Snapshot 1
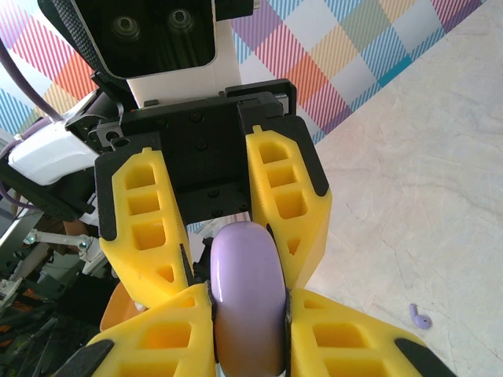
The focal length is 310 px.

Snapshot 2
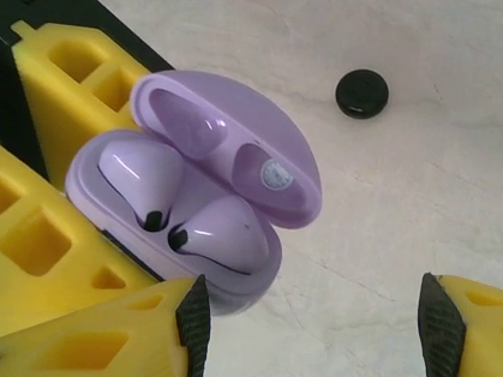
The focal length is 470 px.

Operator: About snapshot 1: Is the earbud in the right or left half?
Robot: right
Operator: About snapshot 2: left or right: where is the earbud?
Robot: left
